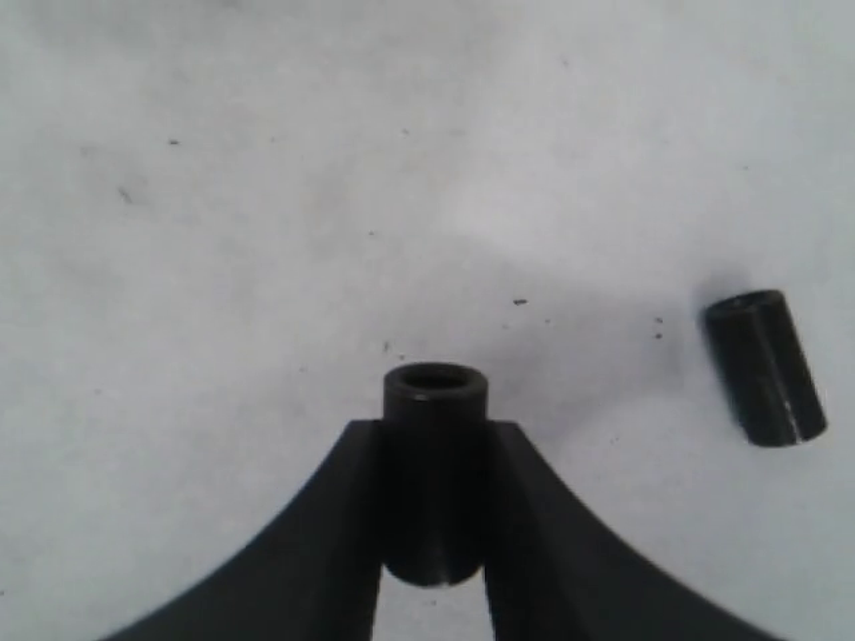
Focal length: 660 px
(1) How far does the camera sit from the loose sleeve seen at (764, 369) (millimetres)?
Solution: 167 mm
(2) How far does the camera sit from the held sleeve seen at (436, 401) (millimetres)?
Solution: 105 mm
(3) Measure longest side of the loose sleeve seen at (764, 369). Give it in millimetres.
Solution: 40 mm
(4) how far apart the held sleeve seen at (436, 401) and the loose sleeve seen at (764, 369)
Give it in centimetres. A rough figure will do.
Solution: 10 cm
